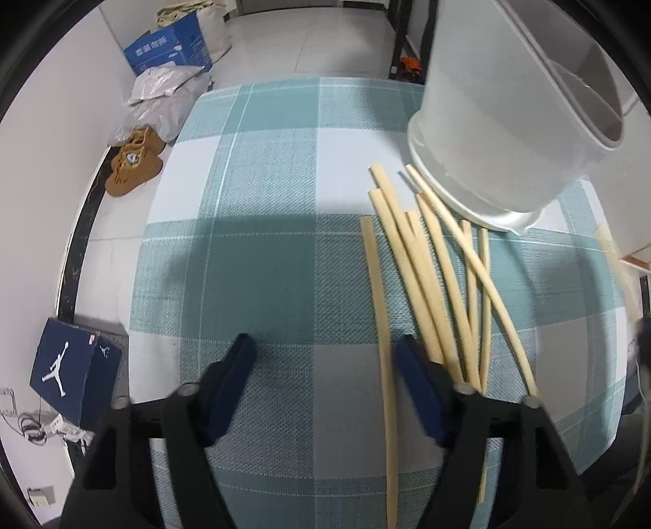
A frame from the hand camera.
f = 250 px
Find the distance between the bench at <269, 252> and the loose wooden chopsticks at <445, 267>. ~9.5 cm
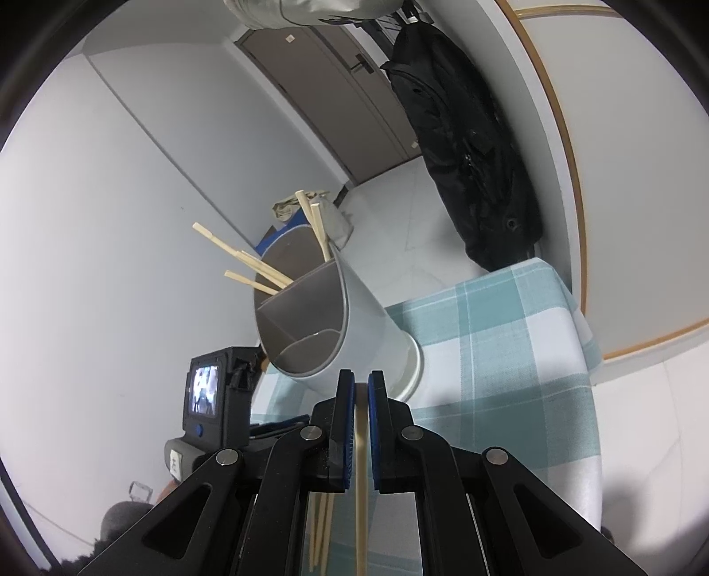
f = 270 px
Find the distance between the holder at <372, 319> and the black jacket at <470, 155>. ~26.7 cm
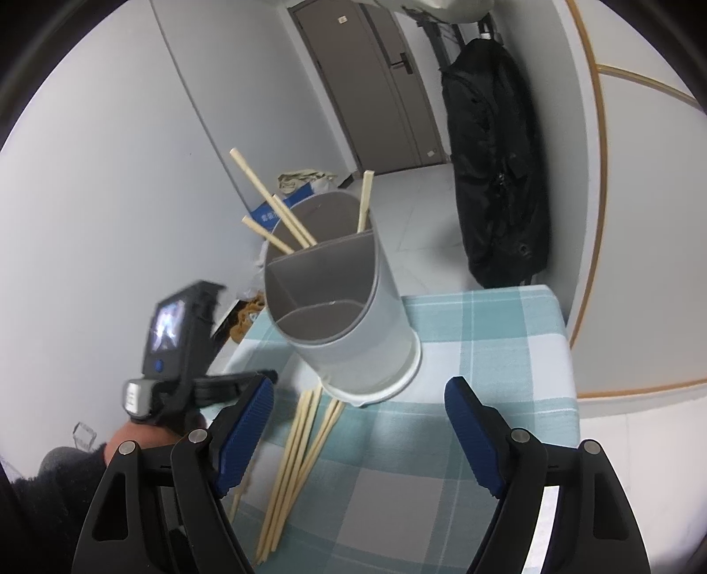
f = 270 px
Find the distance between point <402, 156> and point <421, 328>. ~235.8 cm
